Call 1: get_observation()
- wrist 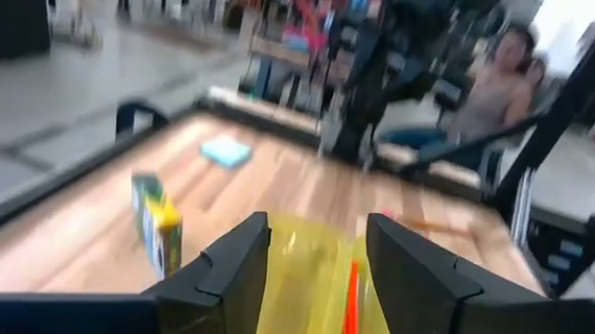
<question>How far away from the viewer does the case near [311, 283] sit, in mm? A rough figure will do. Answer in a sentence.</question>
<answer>From the viewpoint of this photo, the case near [311, 283] is 428 millimeters away.</answer>
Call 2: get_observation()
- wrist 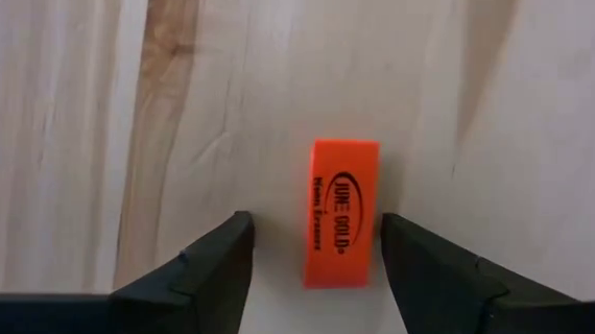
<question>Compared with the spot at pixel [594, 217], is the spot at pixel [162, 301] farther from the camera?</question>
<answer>no</answer>
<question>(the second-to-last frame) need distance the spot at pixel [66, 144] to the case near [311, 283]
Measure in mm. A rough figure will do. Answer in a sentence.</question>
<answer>Measured point to point, the spot at pixel [66, 144] and the case near [311, 283] are 1915 millimeters apart.</answer>
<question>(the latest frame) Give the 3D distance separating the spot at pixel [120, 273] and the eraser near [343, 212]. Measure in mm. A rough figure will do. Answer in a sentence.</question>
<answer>The distance from the spot at pixel [120, 273] to the eraser near [343, 212] is 80 millimeters.</answer>
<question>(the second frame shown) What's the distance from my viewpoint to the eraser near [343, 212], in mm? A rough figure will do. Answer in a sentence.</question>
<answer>The estimated depth of the eraser near [343, 212] from the camera is 104 millimeters.</answer>
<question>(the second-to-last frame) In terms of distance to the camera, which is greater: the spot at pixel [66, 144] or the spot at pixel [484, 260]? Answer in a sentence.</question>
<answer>Between the spot at pixel [66, 144] and the spot at pixel [484, 260], the more distant from the lens is the spot at pixel [66, 144].</answer>
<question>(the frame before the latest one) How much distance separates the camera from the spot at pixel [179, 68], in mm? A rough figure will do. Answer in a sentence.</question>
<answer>The scene depth at the spot at pixel [179, 68] is 3281 millimeters.</answer>
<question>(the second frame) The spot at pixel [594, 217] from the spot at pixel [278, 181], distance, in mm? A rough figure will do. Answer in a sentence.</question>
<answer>The estimated distance from the spot at pixel [278, 181] to the spot at pixel [594, 217] is 119 millimeters.</answer>
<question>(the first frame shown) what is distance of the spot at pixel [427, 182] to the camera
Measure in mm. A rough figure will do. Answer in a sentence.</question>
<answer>The z-distance from the camera to the spot at pixel [427, 182] is 756 millimeters.</answer>
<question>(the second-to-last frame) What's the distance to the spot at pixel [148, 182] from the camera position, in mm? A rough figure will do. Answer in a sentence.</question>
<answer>The depth of the spot at pixel [148, 182] is 391 millimeters.</answer>
